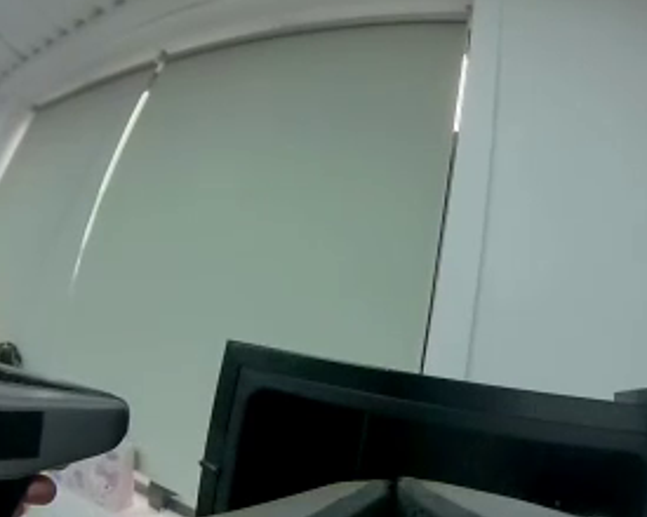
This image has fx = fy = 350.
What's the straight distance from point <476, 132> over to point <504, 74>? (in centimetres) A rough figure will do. about 28 cm
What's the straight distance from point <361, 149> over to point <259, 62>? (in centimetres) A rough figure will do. about 86 cm
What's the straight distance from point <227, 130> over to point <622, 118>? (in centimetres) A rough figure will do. about 158 cm
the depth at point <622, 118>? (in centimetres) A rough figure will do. about 84 cm
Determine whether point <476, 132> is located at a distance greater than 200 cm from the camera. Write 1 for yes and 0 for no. 0
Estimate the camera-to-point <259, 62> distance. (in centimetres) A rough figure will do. about 176 cm
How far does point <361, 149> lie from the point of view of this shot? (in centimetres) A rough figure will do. about 135 cm
